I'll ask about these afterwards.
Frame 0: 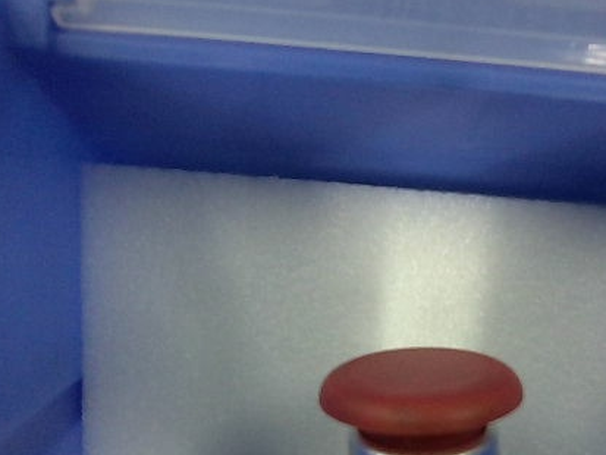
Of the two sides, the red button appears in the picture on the right.
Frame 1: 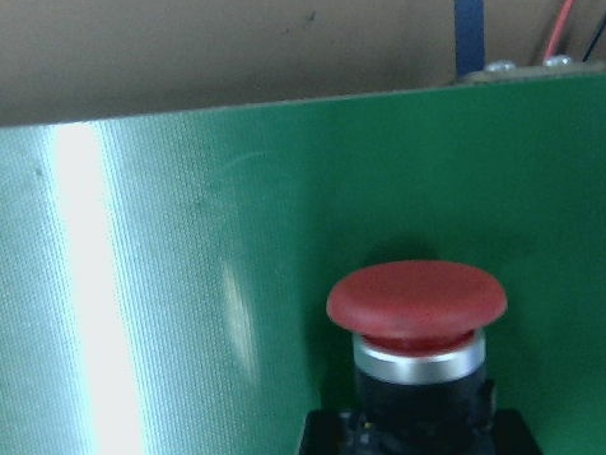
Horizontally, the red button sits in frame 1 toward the right.
